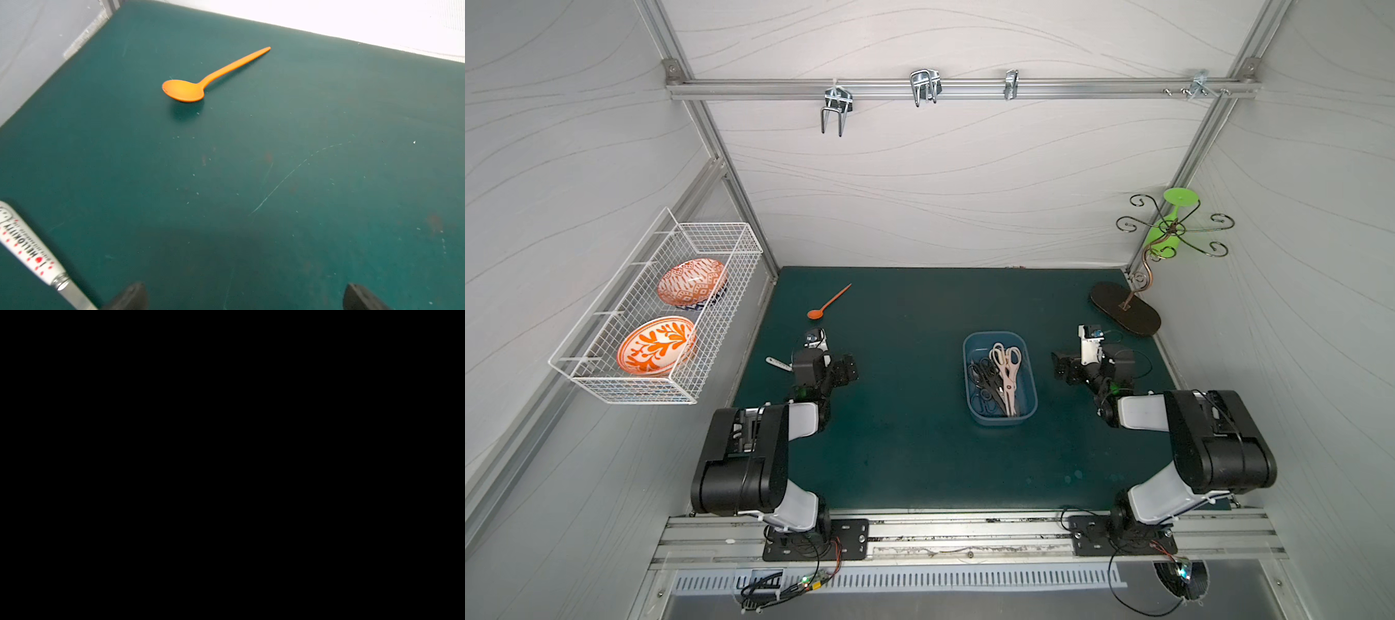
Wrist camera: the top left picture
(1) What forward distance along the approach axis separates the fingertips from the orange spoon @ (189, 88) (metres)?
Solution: 0.192
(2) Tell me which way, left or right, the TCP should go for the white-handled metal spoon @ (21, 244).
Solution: left
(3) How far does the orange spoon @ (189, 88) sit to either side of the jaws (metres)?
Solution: left 0.064
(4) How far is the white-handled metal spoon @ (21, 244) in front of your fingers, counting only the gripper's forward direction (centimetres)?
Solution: 4.3
